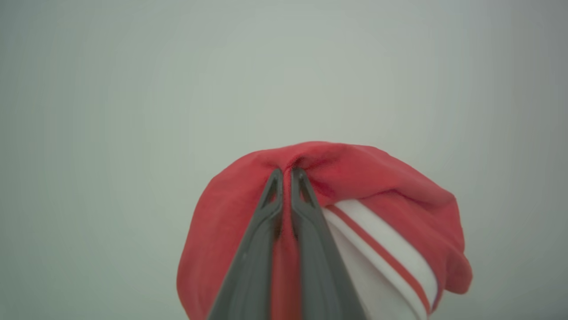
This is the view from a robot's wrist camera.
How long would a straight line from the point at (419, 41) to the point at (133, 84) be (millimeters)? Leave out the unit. 523
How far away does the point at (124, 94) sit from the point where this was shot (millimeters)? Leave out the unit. 379
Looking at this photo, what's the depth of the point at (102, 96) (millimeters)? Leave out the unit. 379
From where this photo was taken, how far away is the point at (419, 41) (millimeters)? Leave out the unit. 390
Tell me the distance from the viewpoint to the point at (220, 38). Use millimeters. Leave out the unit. 387
